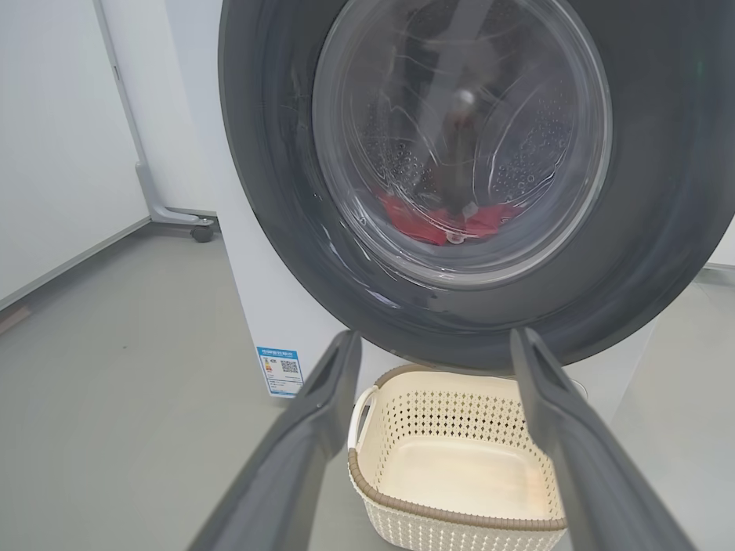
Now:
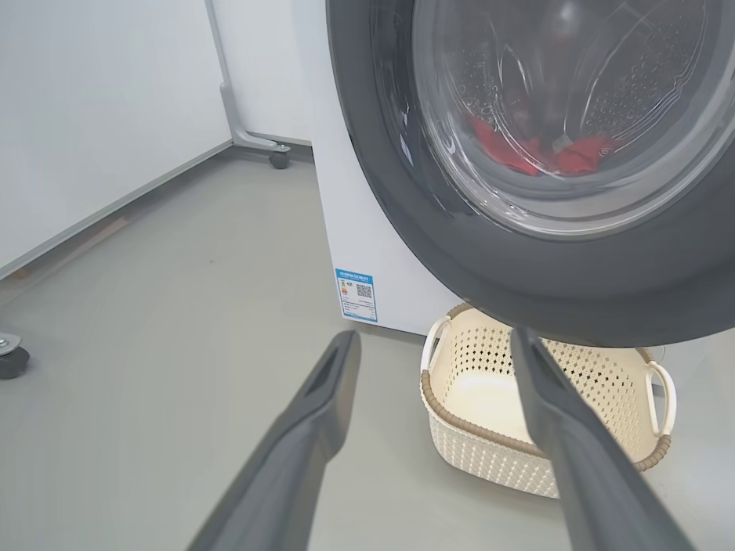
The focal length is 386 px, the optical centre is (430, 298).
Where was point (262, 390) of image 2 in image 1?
[180, 488]
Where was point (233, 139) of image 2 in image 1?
[151, 216]
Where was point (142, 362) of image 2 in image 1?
[39, 471]
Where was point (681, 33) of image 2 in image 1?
[551, 112]
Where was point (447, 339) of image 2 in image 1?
[376, 409]
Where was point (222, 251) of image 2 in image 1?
[136, 335]
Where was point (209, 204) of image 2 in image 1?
[124, 285]
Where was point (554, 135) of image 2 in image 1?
[463, 202]
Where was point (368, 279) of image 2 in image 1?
[292, 354]
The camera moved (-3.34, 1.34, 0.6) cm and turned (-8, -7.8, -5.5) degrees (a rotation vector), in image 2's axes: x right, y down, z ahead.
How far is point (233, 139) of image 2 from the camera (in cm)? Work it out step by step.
Same point in image 1: (151, 216)
Lens distortion: small
Corrected for the turn = (151, 216) rotated by (8, 7.8, 5.5) degrees = (225, 144)
Disparity in x = 225 − 233 = -8 px, too small to triangulate
Depth ≈ 117.0 cm
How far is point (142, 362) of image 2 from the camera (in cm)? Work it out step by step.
Same point in image 1: (39, 471)
Lens distortion: too large to triangulate
Depth ≈ 61.5 cm
